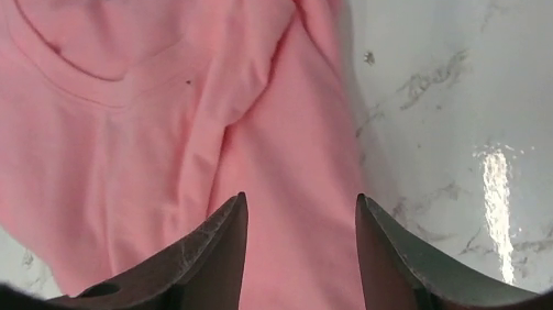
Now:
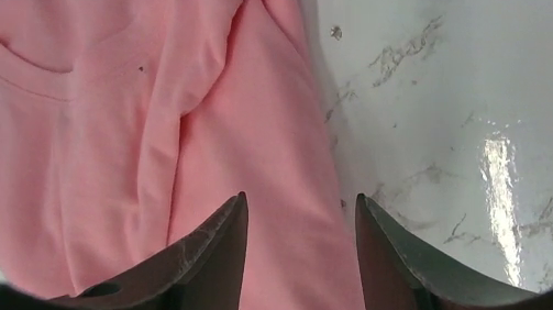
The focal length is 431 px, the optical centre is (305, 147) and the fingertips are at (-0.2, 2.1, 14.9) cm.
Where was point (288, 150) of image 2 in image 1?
[321, 162]
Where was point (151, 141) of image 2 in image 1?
[195, 149]
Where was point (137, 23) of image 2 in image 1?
[187, 41]
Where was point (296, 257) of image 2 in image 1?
[327, 261]
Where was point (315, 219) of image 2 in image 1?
[344, 226]
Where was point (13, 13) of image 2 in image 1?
[66, 23]
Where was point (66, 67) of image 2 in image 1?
[116, 76]
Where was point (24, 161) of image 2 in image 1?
[70, 160]
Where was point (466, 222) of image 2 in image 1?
[480, 236]
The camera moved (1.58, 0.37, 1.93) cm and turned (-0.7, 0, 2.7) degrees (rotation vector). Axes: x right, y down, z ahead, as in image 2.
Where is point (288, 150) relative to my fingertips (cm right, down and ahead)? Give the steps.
Match in image 1: (321, 162)
Lens distortion: small
Corrected for the turn = (321, 162) rotated by (0.7, 0, -2.7) degrees = (322, 156)
Shift in x = 322 - 288 = 34 px
Pixels from centre = 322 - 305 = 17 px
Depth = (focal length * move right - pixels from centre * move ahead) / shift = (431 * 1.58 - 17 * 1.93) / 34 = (680.98 - 32.81) / 34 = 648.17 / 34 = 19.1 cm
Right of the camera = (x - centre x) * depth / focal length = (288 - 305) * 19.1 / 431 = -0.8 cm
Down from the camera = (y - centre y) * depth / focal length = (150 - 147) * 19.1 / 431 = 0.1 cm
Offset = (right, down, depth) - fingertips = (-0.8, 0.1, 19.1) - (-0.2, 2.1, 14.9) = (-0.6, -2.0, 4.2) cm
If I closed now, would that point be between the fingertips? no
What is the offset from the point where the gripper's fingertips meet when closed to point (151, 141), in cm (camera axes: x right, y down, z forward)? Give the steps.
Match in image 1: (195, 149)
Lens distortion: small
Corrected for the turn = (195, 149) rotated by (0.7, 0, -2.7) degrees = (195, 149)
Shift in x = 195 - 151 = 44 px
Pixels from centre = 195 - 305 = -110 px
Depth = (focal length * move right - pixels from centre * move ahead) / shift = (431 * 1.58 - (-110) * 1.93) / 44 = (680.98 - (-212.3)) / 44 = 893.28 / 44 = 20.3 cm
Right of the camera = (x - centre x) * depth / focal length = (151 - 305) * 20.3 / 431 = -7.3 cm
Down from the camera = (y - centre y) * depth / focal length = (141 - 147) * 20.3 / 431 = -0.3 cm
Offset = (right, down, depth) - fingertips = (-7.3, -0.3, 20.3) - (-0.2, 2.1, 14.9) = (-7.1, -2.4, 5.4) cm
If I closed now, would that point be between the fingertips? no
